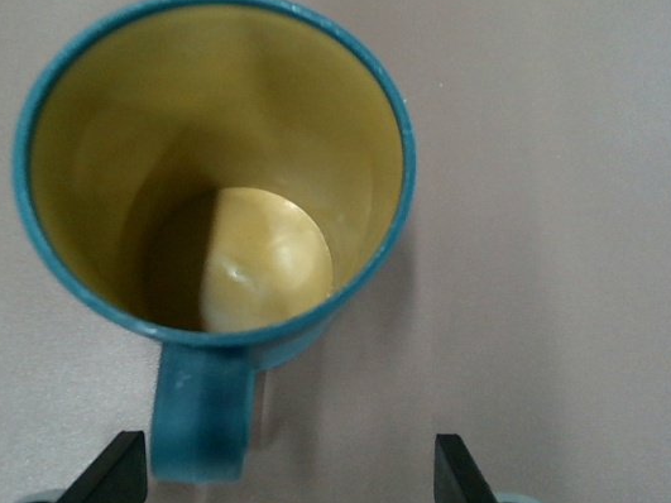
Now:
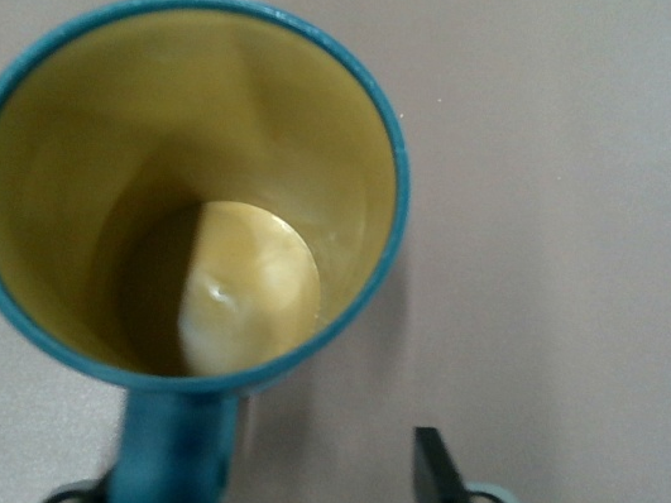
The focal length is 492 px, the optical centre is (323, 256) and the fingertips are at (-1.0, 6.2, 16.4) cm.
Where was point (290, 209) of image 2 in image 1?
[301, 194]
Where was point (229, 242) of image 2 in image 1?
[244, 225]
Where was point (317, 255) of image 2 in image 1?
[329, 238]
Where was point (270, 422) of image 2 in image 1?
[284, 402]
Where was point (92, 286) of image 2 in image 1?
[121, 267]
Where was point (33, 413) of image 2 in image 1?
[69, 389]
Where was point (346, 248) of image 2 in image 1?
[354, 229]
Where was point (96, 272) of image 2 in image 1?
[124, 254]
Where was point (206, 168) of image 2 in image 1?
[223, 156]
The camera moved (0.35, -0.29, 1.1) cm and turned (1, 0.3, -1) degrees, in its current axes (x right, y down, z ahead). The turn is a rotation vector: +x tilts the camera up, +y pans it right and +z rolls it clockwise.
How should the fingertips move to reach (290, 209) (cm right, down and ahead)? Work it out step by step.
Same point in image 1: (301, 194)
Lens distortion: small, but there's too little parallax to triangulate reliably
Depth by eye ≈ 17.5 cm
Right of the camera = (x - centre x) · depth / focal length = (290 - 323) · 17.5 / 492 = -1.2 cm
Down from the camera = (y - centre y) · depth / focal length = (209 - 256) · 17.5 / 492 = -1.7 cm
From the fingertips = (right, down, depth) - fingertips = (-1.2, -1.7, 17.5) - (-1.0, 6.2, 16.4) = (-0.2, -7.9, 1.1) cm
Between the fingers? no
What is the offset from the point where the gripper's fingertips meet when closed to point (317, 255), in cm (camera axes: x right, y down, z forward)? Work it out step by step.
Same point in image 1: (329, 238)
Lens distortion: small
Corrected for the turn = (329, 238) rotated by (-1, -0.3, 1) degrees = (327, 247)
Disparity in x = 327 - 317 = 10 px
Pixels from centre = 327 - 323 = 4 px
Depth = (focal length · move right - pixels from centre · move ahead) / disparity = (492 · 0.35 - 4 · 1.1) / 10 = (172.2 - 4.4) / 10 = 167.8 / 10 = 16.8 cm
Right of the camera = (x - centre x) · depth / focal length = (317 - 323) · 16.8 / 492 = -0.2 cm
Down from the camera = (y - centre y) · depth / focal length = (255 - 256) · 16.8 / 492 = 0.0 cm
From the fingertips = (right, down, depth) - fingertips = (-0.2, 0.0, 16.8) - (-1.0, 6.2, 16.4) = (0.8, -6.2, 0.4) cm
Between the fingers? no
